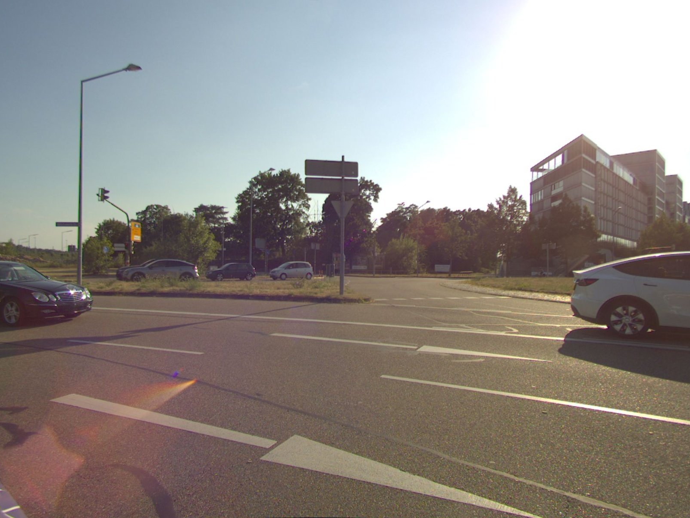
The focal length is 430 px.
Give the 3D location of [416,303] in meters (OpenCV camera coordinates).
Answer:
(2.59, 1.57, 15.91)

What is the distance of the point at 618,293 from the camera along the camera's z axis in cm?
851

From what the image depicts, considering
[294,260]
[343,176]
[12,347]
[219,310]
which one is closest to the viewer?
[12,347]

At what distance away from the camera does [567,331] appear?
966cm

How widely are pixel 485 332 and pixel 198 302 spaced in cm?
1026

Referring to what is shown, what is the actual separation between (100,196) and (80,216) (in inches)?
345

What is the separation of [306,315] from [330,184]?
5.46 metres

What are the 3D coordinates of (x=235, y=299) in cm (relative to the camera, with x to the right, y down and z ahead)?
(-406, 144, 1566)

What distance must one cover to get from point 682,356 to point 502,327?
3.40m

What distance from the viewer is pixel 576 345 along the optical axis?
8.03 meters

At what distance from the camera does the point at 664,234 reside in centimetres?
7994

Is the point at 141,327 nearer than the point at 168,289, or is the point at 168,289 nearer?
the point at 141,327

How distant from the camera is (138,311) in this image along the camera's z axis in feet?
41.6

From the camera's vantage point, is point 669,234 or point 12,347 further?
point 669,234

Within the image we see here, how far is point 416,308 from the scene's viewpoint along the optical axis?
13776mm

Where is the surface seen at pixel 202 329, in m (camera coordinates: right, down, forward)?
(-3.24, 1.55, 9.61)

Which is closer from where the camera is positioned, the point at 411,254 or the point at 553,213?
the point at 553,213

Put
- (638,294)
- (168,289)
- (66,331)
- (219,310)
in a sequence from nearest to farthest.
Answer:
(638,294), (66,331), (219,310), (168,289)

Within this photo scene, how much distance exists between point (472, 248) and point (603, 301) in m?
56.1

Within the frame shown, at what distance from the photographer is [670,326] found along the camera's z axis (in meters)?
8.10

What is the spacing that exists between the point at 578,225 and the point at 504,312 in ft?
196

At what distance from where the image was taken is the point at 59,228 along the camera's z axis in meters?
19.4

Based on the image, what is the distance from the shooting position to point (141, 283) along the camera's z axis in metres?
20.6
